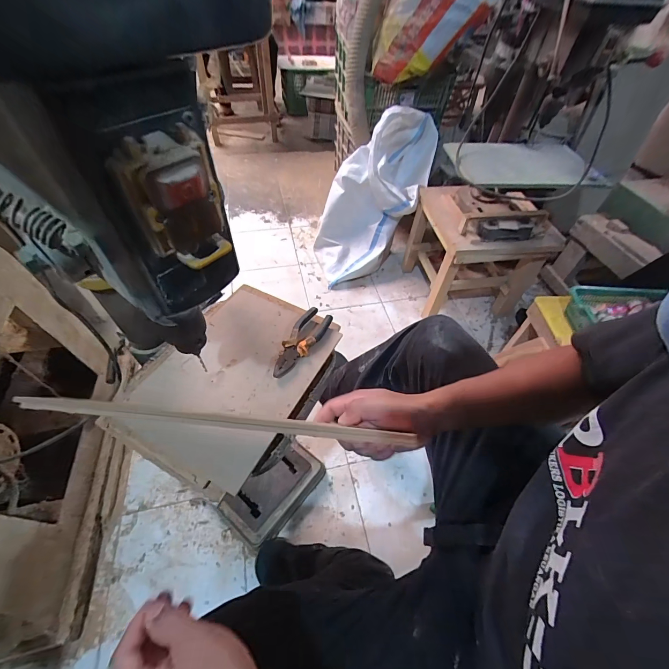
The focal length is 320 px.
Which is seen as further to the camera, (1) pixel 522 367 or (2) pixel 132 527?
(2) pixel 132 527

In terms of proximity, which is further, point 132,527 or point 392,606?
point 132,527

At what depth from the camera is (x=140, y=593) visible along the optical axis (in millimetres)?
702

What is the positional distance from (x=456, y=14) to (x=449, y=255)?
77.6 cm

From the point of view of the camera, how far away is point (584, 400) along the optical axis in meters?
0.39

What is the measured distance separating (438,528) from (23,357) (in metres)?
1.16

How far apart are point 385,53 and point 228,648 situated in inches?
61.56

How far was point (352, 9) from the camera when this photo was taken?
3.889ft

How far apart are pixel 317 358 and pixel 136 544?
27.73 inches

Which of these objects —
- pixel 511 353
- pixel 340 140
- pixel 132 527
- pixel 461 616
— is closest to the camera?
pixel 461 616

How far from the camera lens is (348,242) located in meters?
1.40

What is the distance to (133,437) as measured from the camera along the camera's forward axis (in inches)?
16.17

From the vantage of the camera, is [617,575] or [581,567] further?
[581,567]

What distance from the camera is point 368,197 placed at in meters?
1.33

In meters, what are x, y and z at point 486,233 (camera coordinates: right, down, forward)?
(0.462, -0.307, 0.962)

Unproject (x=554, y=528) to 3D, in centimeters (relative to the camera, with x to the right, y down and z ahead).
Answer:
(18.9, 16.7, 27.2)

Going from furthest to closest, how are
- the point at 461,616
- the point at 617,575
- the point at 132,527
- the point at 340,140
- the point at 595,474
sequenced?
the point at 340,140 → the point at 132,527 → the point at 461,616 → the point at 595,474 → the point at 617,575

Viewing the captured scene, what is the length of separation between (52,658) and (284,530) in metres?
0.50

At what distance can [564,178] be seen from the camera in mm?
774

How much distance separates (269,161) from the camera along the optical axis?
219.8cm

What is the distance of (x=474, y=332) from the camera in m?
1.24

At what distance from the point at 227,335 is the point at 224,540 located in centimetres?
58.2

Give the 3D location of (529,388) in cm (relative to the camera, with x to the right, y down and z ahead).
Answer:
(24.5, 6.8, 39.9)
